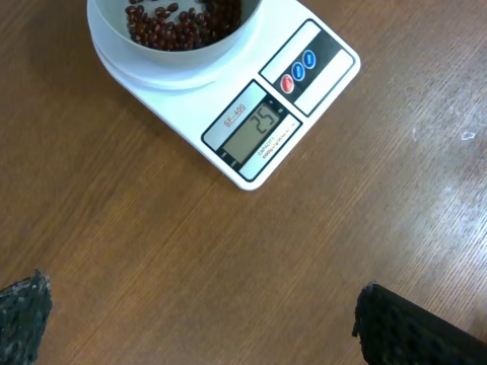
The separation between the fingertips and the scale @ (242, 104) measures 20.5 centimeters.
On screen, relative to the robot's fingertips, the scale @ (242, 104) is higher.
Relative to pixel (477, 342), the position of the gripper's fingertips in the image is higher.
